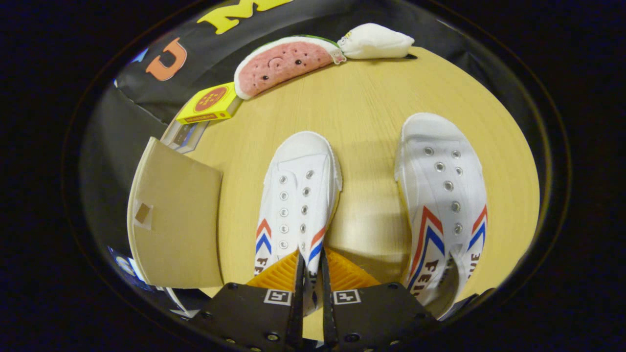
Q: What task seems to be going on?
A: Handling a pair of shoes
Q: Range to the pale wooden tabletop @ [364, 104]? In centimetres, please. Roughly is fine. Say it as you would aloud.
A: Twenty-two centimetres.
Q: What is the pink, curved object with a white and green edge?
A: It is a soft toy shaped like a slice of watermelon.
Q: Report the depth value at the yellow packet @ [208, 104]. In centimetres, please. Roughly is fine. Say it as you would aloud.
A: Thirty-six centimetres.
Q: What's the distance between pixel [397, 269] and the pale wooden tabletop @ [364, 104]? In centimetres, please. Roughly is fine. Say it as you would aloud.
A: Twenty-six centimetres.
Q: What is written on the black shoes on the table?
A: The shoes are not black; they are white with red and blue stripes and dark lettering on the sides.
